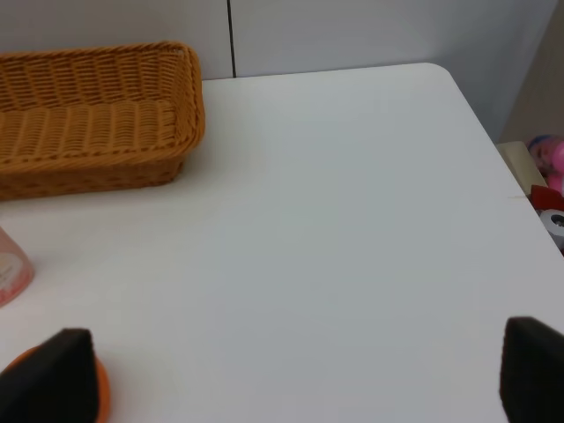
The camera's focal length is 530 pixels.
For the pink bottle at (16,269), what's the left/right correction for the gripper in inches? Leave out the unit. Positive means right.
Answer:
-8.7
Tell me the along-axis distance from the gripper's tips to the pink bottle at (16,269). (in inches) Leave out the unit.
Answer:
11.5
